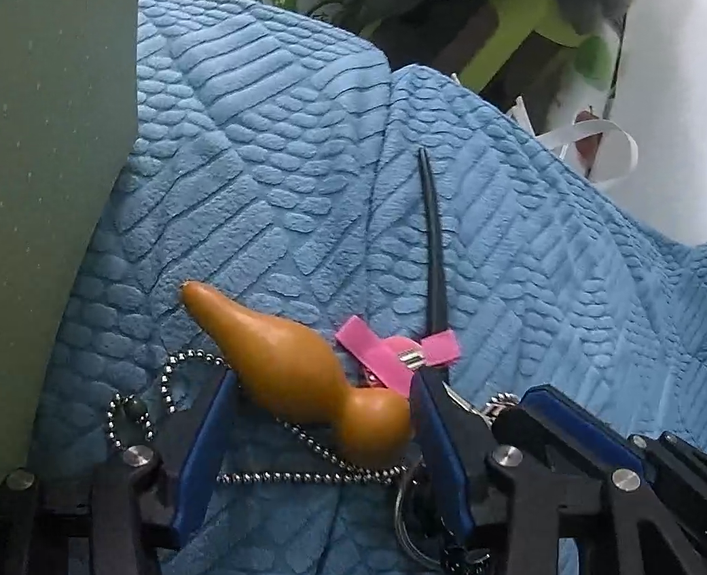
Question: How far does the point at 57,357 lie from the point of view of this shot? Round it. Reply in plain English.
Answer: The depth is 11 centimetres.

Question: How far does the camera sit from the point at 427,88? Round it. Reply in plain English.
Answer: Its depth is about 23 centimetres.

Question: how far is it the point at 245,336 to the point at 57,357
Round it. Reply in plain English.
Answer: Roughly 7 centimetres in a straight line.

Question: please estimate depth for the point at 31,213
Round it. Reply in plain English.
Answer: Roughly 7 centimetres from the viewpoint.

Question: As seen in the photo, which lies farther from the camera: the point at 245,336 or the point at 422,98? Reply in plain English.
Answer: the point at 422,98

